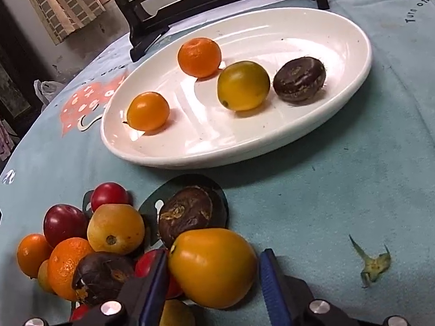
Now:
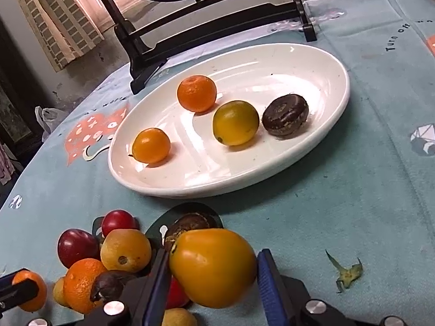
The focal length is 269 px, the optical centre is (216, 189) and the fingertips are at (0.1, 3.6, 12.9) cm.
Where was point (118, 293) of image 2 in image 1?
[104, 281]
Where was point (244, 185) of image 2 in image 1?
[252, 155]
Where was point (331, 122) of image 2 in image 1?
[352, 89]
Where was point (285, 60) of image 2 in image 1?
[298, 25]
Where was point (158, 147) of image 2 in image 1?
[155, 113]
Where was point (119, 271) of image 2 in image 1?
[107, 253]
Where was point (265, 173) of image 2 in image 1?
[276, 141]
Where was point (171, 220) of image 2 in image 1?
[168, 194]
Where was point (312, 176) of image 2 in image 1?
[331, 147]
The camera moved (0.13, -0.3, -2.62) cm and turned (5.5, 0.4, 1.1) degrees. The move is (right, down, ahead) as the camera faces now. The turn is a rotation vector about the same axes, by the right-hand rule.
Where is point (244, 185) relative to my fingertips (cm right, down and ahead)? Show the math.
In image 1: (252, 155)
Lens distortion: small
Without the rotation = (252, 155) rotated by (-5.5, -0.4, -1.1) degrees = (249, 180)
Parallax in x = 249 - 244 = 5 px, too small to triangulate
Depth by eye: about 17.7 cm
Right of the camera = (x - centre x) * depth / focal length = (244 - 216) * 17.7 / 269 = 1.8 cm
Down from the camera = (y - centre y) * depth / focal length = (185 - 189) * 17.7 / 269 = -0.3 cm
From the fingertips = (right, down, depth) - fingertips = (1.8, -0.3, 17.7) - (0.1, 3.6, 12.9) = (1.7, -3.9, 4.8) cm
If I closed now, would that point be between the fingertips? no
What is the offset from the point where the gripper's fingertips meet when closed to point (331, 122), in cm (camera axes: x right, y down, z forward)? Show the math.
In image 1: (352, 89)
Lens distortion: too large to triangulate
Depth by eye: about 16.6 cm
Right of the camera: about 7.8 cm
Down from the camera: about -4.5 cm
From the fingertips = (right, down, depth) - fingertips = (7.8, -4.5, 16.6) - (0.1, 3.6, 12.9) = (7.7, -8.1, 3.7) cm
If I closed now, would that point be between the fingertips? no
